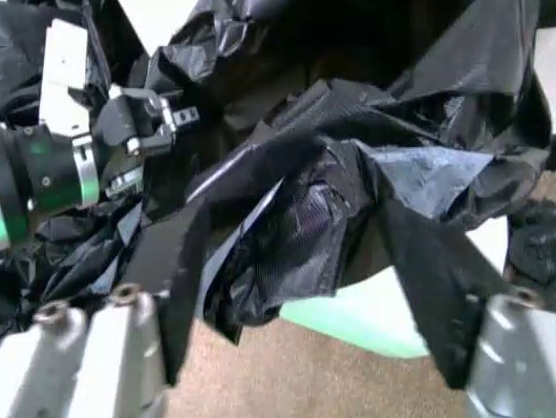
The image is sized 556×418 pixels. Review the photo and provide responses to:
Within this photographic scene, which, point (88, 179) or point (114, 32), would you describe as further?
point (114, 32)

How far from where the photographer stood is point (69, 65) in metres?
0.26

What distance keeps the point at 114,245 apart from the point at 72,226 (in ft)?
0.31

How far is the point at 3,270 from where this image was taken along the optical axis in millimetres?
692

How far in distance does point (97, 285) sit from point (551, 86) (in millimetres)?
876

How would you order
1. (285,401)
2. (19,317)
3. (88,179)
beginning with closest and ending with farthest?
1. (88,179)
2. (285,401)
3. (19,317)

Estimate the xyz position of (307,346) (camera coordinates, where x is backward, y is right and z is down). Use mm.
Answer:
(-566, 48, 171)

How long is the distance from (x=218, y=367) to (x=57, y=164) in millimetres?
447

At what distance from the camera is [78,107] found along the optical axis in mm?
252

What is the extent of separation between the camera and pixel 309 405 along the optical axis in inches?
20.24

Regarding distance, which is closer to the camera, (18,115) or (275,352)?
(275,352)

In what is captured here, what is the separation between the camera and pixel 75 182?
0.24 metres

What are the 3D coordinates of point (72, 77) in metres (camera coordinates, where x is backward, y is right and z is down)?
(-0.255, -0.160, -0.077)

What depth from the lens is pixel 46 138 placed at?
23.5 centimetres

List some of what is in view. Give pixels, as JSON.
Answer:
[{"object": "bin", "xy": [366, 313]}]

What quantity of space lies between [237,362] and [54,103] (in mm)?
453

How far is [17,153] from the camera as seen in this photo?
22.0 centimetres

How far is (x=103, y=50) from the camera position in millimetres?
776
